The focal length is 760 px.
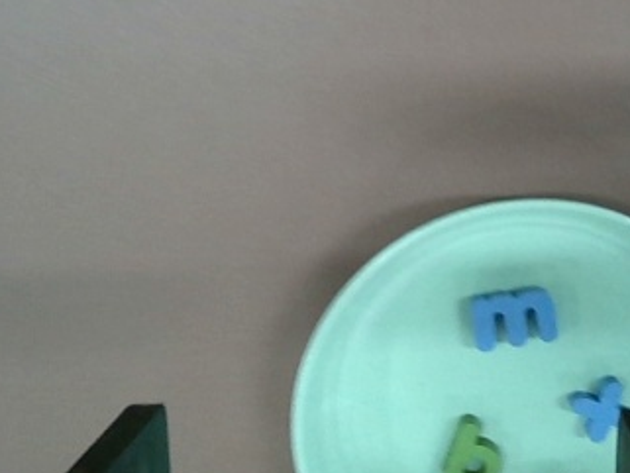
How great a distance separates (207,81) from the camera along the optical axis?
32.4cm

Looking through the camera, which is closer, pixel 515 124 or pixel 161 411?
pixel 161 411

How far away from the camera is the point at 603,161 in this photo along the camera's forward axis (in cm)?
31.5

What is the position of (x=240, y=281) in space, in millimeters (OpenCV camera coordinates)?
(-31, 19, 345)

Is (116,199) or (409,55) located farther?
(116,199)

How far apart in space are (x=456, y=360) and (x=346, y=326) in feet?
0.175

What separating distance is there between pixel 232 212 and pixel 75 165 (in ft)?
0.223

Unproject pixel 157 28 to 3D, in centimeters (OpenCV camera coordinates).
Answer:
(-6.4, -8.6, 32.0)

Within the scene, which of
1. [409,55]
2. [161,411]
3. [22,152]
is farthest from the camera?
[22,152]

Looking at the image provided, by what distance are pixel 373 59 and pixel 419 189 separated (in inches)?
2.31

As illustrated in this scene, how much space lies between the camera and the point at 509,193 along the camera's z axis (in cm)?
32.4

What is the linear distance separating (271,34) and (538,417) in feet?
0.679

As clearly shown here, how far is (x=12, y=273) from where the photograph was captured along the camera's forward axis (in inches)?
13.91

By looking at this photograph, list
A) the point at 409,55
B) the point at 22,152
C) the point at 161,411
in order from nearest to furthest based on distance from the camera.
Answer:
the point at 161,411
the point at 409,55
the point at 22,152

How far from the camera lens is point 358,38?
313 millimetres

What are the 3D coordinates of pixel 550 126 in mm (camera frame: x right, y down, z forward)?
(101, -47, 314)

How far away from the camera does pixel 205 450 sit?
36.8cm

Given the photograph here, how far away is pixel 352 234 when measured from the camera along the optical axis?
1.098ft

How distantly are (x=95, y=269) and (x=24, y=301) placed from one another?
0.111 ft

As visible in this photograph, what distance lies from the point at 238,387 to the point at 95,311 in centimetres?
7.1

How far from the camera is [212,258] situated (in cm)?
34.3

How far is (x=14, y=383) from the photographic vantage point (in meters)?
0.367

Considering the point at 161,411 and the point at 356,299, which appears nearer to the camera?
the point at 161,411
